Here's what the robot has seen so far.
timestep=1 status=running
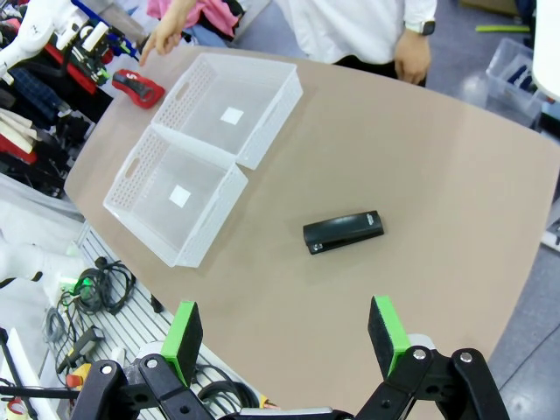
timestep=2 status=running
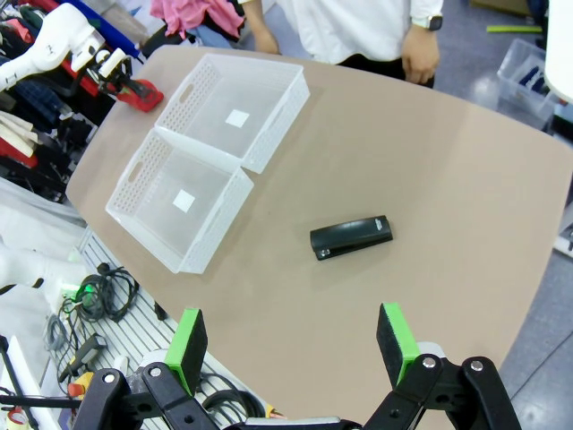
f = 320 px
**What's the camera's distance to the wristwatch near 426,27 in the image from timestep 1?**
53.1 cm

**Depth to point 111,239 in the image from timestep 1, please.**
70.6 cm

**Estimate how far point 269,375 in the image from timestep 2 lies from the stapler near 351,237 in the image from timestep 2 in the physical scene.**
24.7 cm

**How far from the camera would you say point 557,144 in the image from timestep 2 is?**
39.3 cm

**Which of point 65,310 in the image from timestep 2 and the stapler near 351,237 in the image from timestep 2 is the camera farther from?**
point 65,310 in the image from timestep 2

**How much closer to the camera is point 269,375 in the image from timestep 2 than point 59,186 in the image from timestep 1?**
175.1 cm

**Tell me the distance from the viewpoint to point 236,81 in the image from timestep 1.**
69.8 cm

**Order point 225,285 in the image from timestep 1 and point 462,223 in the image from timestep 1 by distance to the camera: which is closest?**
point 462,223 in the image from timestep 1

